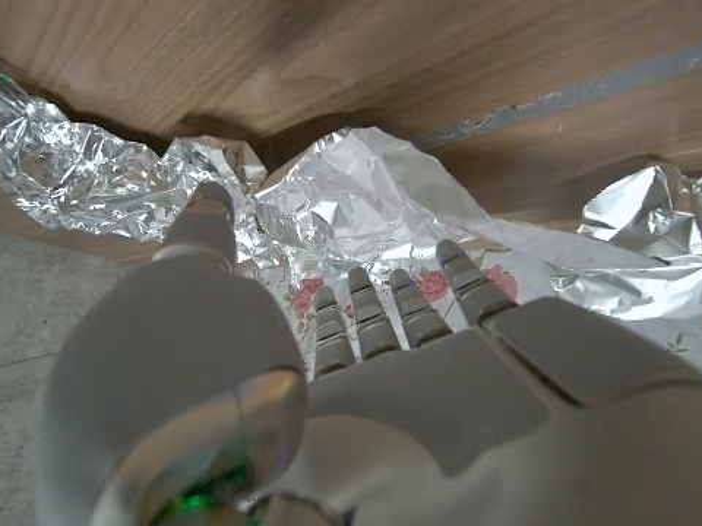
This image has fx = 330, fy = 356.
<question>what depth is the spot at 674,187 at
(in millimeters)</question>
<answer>253</answer>
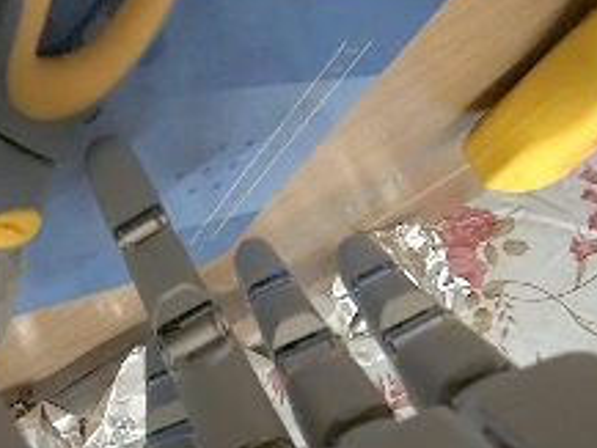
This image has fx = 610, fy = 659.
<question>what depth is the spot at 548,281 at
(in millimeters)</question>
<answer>693</answer>
